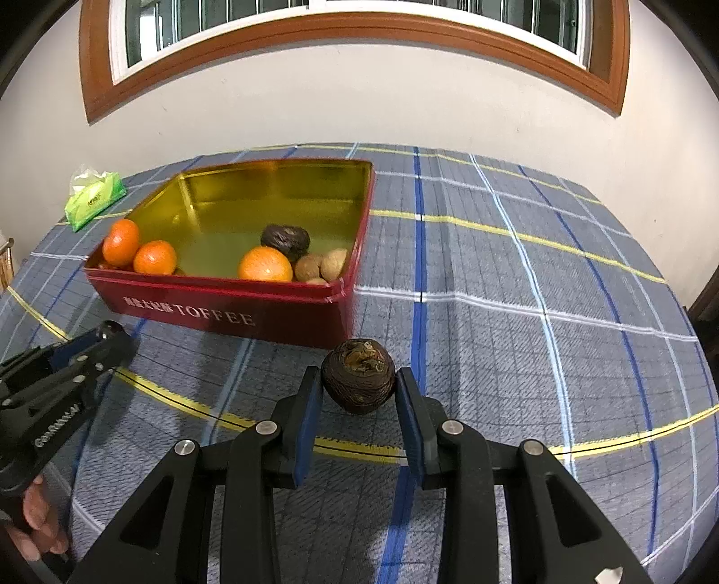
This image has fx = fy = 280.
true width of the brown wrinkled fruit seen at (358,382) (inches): 1.2
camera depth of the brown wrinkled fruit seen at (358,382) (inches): 4.3
